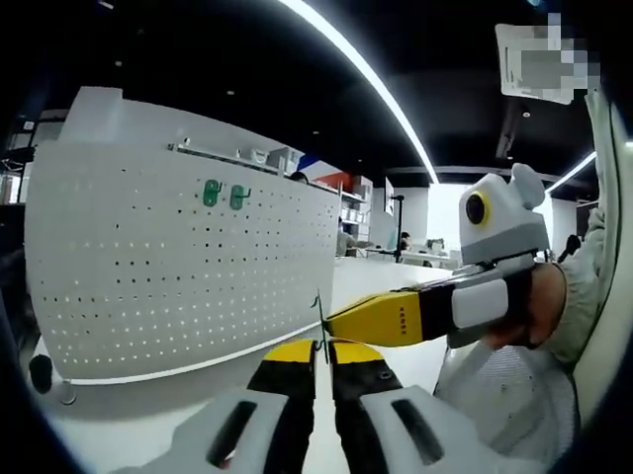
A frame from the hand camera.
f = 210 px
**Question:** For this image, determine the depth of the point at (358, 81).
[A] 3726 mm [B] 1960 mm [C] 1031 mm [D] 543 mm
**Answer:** B

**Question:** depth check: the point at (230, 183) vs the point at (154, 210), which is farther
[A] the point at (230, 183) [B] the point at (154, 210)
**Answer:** A

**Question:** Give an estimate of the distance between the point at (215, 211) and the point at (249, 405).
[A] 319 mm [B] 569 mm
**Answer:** A

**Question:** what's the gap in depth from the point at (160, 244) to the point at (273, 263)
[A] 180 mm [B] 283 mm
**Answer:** A

